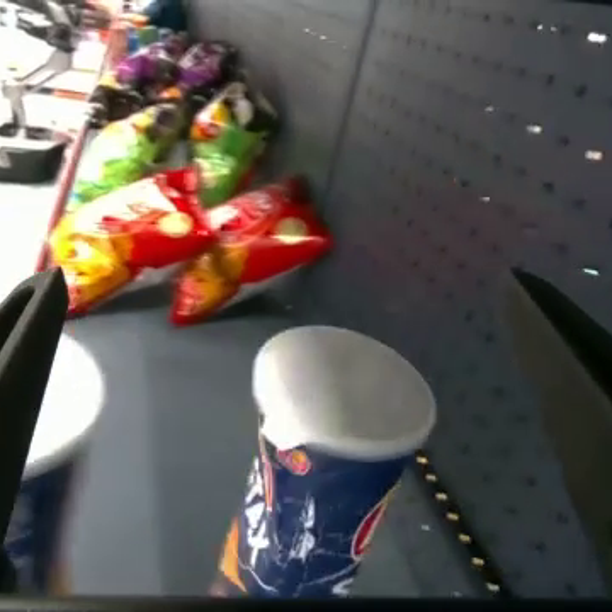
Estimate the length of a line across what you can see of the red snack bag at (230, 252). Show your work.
Physical size ≈ 17.6 cm
Edge pixels: (177, 280), (312, 211)
Size in pixels = √((312 − 177)² + (280 − 211)²) = 152 px
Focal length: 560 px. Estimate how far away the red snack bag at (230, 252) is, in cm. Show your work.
Depth = focal length × physical size ÷ size in pixels = 560 × 17.6 ÷ 152 = 64.8 cm
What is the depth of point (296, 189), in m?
0.685
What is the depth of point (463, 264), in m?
0.394
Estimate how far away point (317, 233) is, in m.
0.630
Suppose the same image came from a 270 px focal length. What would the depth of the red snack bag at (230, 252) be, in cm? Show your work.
Depth = focal length × physical size ÷ size in pixels = 270 × 17.6 ÷ 152 = 31.3 cm
